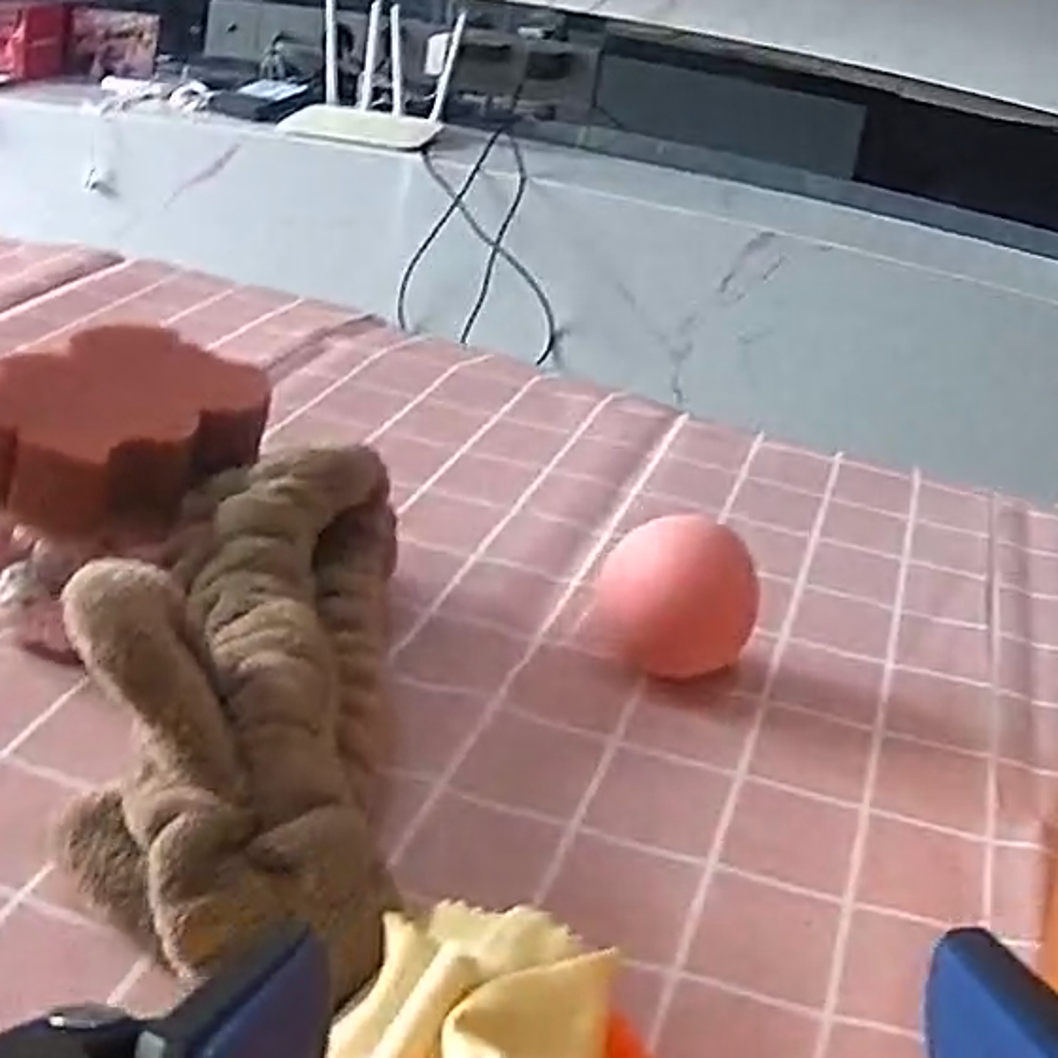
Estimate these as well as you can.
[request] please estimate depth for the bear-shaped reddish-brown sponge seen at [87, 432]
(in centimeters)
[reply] 39 centimeters
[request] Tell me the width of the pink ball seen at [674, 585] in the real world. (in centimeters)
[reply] 5 centimeters
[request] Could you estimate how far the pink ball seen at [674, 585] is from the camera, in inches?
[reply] 17 inches
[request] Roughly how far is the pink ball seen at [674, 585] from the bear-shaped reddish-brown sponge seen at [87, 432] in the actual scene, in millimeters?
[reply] 181 millimeters
